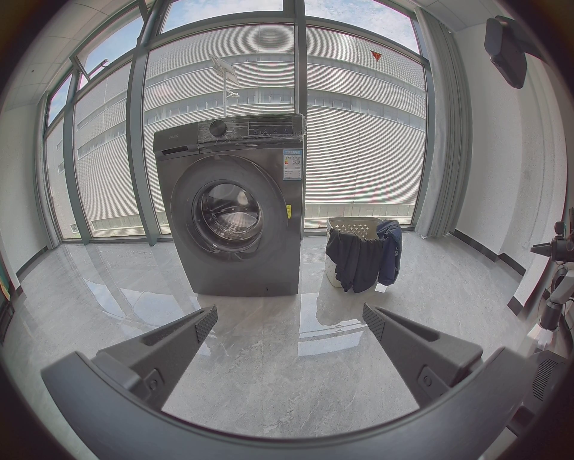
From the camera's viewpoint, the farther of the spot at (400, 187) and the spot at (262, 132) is the spot at (400, 187).
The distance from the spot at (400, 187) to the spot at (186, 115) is 2.210 m.
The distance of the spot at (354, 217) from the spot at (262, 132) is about 0.740 m.
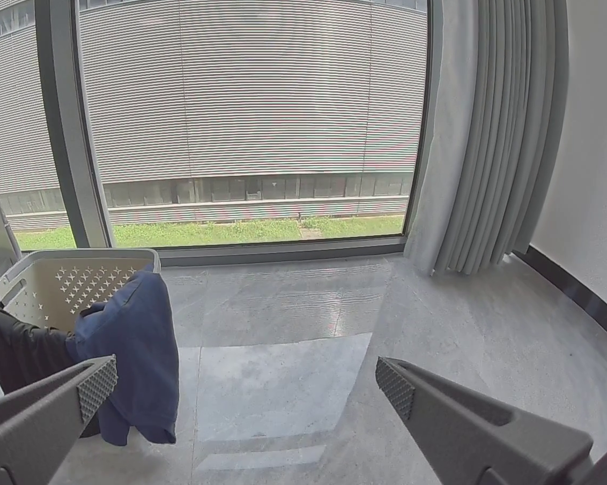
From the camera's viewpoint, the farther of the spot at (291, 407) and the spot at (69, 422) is the spot at (291, 407).
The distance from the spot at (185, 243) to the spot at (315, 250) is 0.585 m.
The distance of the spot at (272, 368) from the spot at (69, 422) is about 0.749 m.
